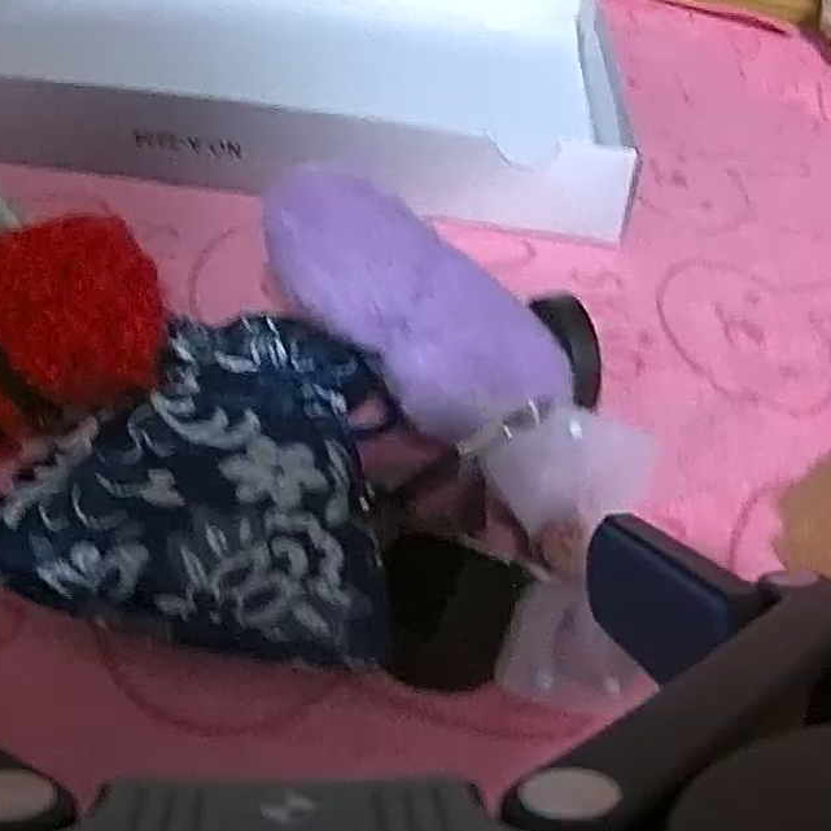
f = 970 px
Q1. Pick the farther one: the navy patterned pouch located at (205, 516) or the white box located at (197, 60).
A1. The white box.

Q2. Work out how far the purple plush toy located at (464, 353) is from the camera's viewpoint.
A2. 197 millimetres.

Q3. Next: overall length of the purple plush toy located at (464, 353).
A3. 74 millimetres.

